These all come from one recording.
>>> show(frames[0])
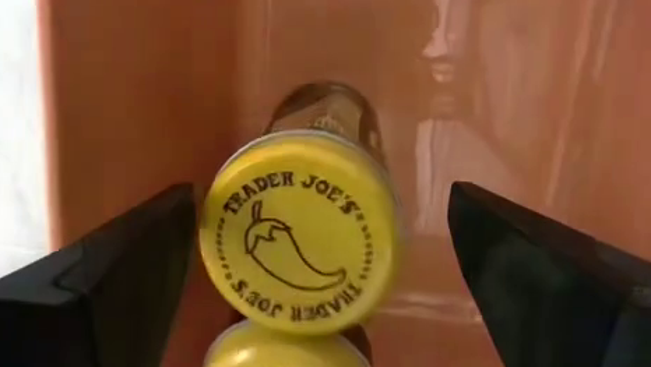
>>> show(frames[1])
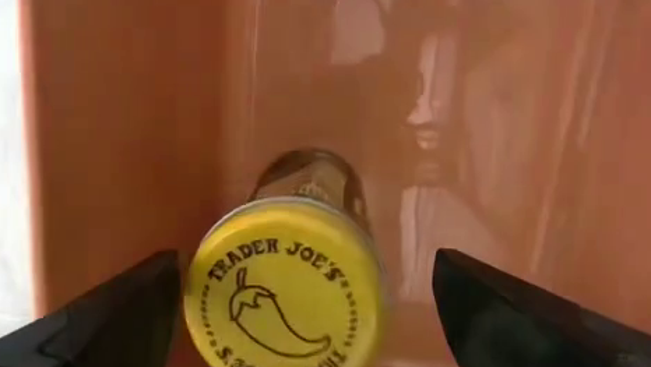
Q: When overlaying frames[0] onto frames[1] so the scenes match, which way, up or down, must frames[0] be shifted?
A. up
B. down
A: B. down
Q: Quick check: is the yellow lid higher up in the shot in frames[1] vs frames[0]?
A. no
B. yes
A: A. no
